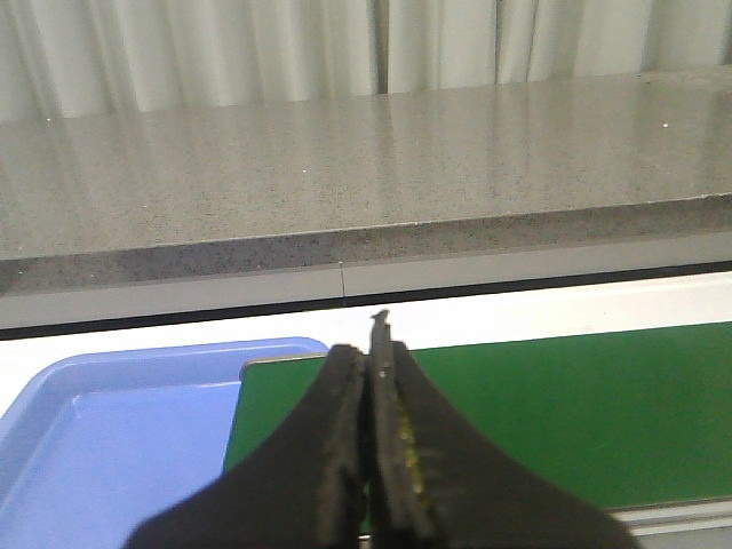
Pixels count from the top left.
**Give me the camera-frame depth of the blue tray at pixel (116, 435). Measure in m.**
0.456 metres

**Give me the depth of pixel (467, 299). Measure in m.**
0.605 metres

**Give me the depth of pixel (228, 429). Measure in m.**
0.453 metres

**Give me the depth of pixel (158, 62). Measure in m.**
1.095 metres

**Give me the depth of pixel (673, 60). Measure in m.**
1.162 metres

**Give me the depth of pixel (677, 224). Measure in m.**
0.587 metres

